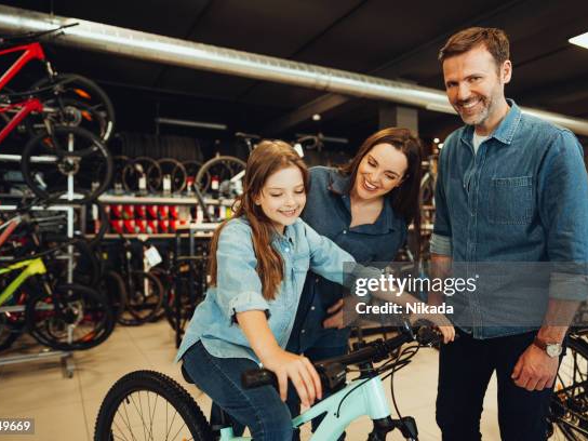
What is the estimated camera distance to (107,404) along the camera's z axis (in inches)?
56.5

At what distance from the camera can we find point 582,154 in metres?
1.11

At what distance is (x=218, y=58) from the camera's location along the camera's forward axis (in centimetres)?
443

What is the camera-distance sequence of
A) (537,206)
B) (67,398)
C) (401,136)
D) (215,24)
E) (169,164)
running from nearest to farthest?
(537,206) → (401,136) → (67,398) → (215,24) → (169,164)

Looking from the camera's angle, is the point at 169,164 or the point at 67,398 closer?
the point at 67,398

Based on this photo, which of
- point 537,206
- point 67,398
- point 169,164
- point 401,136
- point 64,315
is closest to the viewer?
point 537,206

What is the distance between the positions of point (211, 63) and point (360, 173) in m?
3.46

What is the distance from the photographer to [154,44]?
4.09 m

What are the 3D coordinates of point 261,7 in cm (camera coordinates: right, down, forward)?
(-34, -218, 425)

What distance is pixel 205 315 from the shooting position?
4.05ft

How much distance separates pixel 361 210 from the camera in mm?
1569

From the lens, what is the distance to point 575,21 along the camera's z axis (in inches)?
182

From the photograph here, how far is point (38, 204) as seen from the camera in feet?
11.4

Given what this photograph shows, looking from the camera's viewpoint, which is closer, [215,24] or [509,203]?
[509,203]

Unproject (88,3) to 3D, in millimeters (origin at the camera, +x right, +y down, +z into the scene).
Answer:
(-2078, -2186, 4150)

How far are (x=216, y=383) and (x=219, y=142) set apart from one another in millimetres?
8038

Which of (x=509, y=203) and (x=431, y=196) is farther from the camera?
(x=431, y=196)

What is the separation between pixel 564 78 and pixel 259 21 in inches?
198

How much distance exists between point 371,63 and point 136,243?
437 centimetres

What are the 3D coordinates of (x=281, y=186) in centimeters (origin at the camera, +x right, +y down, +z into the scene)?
(-4, -10, 119)

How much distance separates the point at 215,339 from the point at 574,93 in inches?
296

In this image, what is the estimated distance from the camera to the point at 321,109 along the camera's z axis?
7519 mm

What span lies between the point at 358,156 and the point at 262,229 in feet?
1.86
